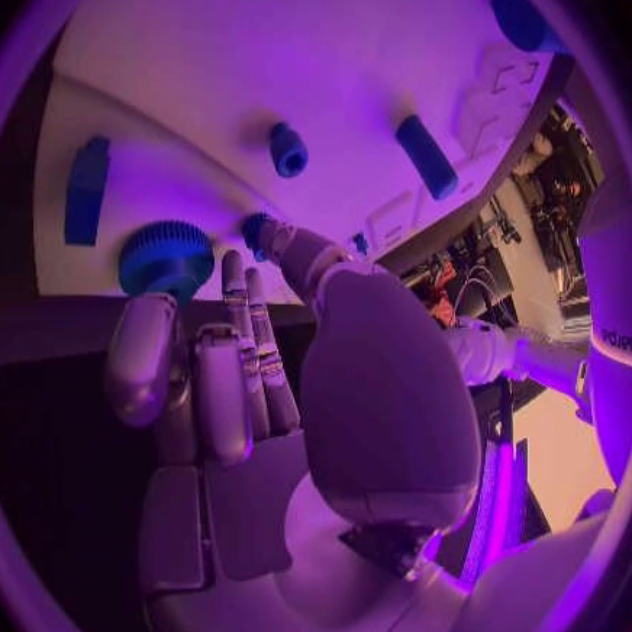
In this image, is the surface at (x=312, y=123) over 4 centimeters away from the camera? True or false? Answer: true
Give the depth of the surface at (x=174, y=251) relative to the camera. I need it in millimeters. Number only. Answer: 90
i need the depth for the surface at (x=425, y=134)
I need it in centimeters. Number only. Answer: 7.8
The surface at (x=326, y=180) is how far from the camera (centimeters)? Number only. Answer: 11.3
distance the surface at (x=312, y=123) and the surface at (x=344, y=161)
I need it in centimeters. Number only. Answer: 3.6
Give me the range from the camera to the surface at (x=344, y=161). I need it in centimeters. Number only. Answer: 10.4
